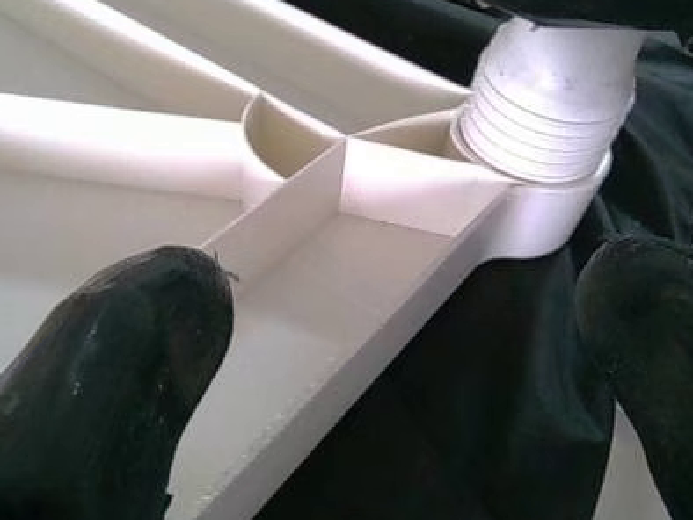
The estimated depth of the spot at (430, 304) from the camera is 0.230 metres.
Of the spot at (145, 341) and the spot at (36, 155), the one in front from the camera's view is the spot at (145, 341).
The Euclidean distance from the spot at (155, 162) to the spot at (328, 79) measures 0.091 metres.
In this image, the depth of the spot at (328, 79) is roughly 0.292 metres.
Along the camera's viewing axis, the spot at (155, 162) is 0.233 metres out.
